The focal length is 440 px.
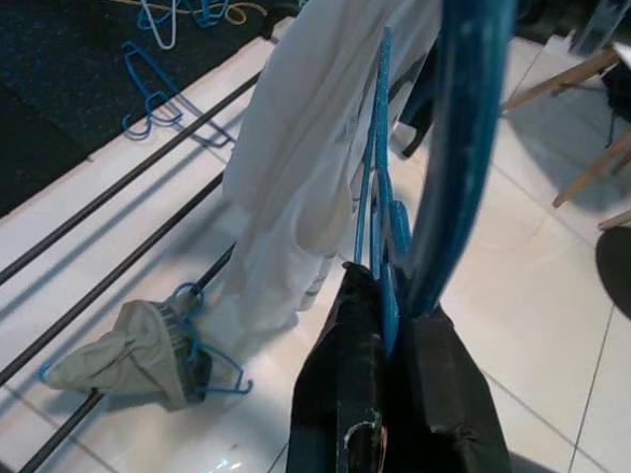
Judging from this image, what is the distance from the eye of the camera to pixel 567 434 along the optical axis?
1.027m

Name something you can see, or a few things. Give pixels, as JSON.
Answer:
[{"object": "spare hanger", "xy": [193, 346]}]

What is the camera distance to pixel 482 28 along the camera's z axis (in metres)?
0.072

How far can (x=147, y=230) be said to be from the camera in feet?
2.858

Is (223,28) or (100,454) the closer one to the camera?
(100,454)

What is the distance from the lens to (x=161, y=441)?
2.453 ft

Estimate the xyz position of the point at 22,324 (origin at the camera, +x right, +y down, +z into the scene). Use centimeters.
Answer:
(-49.2, 14.8, 75.0)

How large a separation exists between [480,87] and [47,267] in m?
0.885

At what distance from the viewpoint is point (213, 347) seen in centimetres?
83.6

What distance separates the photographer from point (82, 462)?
706mm

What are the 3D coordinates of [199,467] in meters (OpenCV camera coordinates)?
(-0.198, 0.393, 0.752)

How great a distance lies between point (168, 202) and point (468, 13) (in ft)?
2.942

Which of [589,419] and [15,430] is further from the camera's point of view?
[589,419]

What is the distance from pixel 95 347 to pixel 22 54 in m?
0.665

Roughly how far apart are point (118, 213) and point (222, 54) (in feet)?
1.612

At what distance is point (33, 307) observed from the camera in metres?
0.765

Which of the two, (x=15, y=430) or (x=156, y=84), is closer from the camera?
(x=15, y=430)

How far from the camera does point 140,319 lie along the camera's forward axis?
68.3 cm
